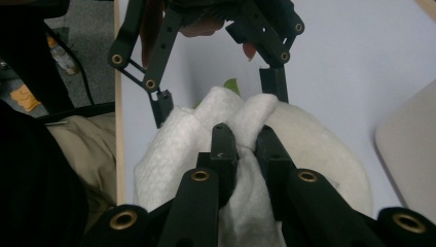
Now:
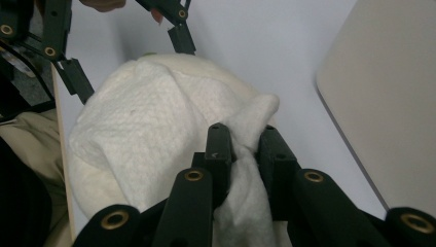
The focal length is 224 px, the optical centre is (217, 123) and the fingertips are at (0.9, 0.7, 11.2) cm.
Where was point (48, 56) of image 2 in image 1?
[148, 88]
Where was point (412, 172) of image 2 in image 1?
out of view
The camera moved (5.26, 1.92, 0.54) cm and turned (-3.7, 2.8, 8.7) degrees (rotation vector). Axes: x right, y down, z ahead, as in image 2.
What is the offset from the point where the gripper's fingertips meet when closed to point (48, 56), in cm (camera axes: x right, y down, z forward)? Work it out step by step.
Match in image 1: (148, 88)
Lens distortion: small
Corrected for the turn = (148, 88) rotated by (3.7, -2.8, -8.7) degrees = (129, 84)
Disparity in x = 129 - 48 = 81 px
Pixels from centre = 129 - 217 = -88 px
Depth = (focal length * move right - pixels from centre * move ahead) / disparity = (224 * 5.26 - (-88) * 0.54) / 81 = (1178.24 - (-47.52)) / 81 = 1225.76 / 81 = 15.1 cm
Right of the camera = (x - centre x) * depth / focal length = (48 - 217) * 15.1 / 224 = -11.4 cm
Down from the camera = (y - centre y) * depth / focal length = (56 - 123) * 15.1 / 224 = -4.5 cm
Offset = (right, down, depth) - fingertips = (-11.4, -4.5, 15.1) - (0.9, 0.7, 11.2) = (-12.3, -5.2, 3.9) cm
If I closed now, would that point be between the fingertips? no
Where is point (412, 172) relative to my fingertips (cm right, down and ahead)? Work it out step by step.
Match in image 1: out of view, so can't triangulate
Depth by eye: about 16.8 cm
Right of the camera: about 14.8 cm
Down from the camera: about 3.7 cm
Offset = (right, down, depth) - fingertips = (14.8, 3.7, 16.8) - (0.9, 0.7, 11.2) = (13.9, 3.0, 5.6) cm
If I closed now, would that point be between the fingertips? no
